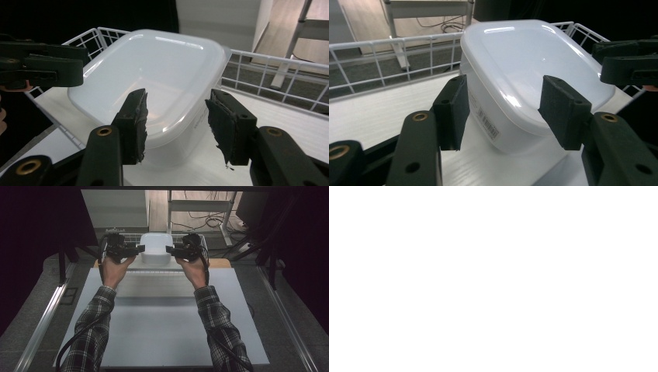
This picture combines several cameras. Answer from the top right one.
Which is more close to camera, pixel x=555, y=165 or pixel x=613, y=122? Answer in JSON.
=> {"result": "pixel x=613, y=122"}
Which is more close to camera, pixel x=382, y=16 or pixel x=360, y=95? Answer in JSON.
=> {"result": "pixel x=360, y=95"}
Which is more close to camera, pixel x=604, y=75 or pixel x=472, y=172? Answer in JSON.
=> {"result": "pixel x=604, y=75"}
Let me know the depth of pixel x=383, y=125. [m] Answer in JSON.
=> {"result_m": 0.34}
